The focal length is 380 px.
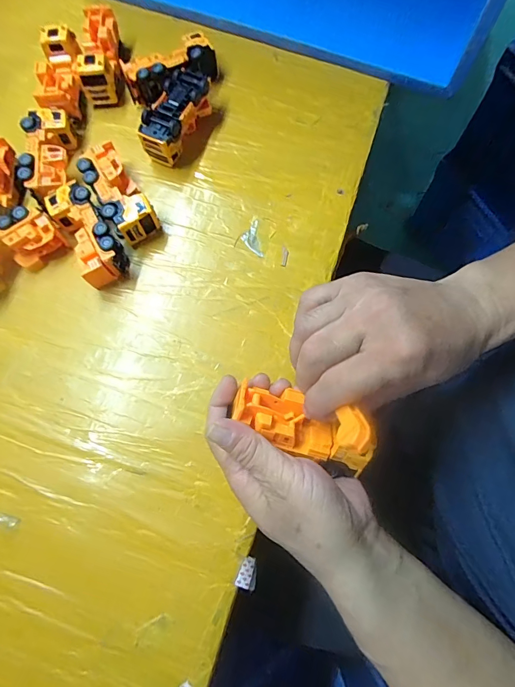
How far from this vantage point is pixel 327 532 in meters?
0.223

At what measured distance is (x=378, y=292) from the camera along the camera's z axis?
228 millimetres

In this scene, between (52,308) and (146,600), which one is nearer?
(146,600)

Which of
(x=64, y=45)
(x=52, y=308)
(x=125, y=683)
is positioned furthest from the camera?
(x=64, y=45)

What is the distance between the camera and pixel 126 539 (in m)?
0.316

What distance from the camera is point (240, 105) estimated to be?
0.441m

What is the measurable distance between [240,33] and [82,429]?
19.63 inches

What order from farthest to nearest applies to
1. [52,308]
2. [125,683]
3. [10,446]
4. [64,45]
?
[64,45] > [52,308] > [10,446] > [125,683]

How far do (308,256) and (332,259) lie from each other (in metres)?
0.025

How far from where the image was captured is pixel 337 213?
0.397 meters

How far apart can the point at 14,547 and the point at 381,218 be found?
4.199ft

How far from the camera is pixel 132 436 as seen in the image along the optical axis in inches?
13.36

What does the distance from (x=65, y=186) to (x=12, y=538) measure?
32.5 centimetres

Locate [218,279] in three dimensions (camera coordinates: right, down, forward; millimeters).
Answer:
(-39, -64, 378)

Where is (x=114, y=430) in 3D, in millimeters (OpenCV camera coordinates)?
(-130, 78, 341)

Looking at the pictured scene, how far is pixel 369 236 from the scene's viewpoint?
1291 mm

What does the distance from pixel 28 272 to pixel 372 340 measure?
0.355 m

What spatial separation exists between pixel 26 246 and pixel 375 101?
0.415 meters

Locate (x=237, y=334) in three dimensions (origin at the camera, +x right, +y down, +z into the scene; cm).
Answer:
(-1.9, -0.9, 36.2)

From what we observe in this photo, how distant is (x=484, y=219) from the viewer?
0.865 meters

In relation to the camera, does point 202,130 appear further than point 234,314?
Yes

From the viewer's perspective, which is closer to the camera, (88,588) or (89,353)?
(88,588)

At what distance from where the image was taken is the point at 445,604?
0.839ft
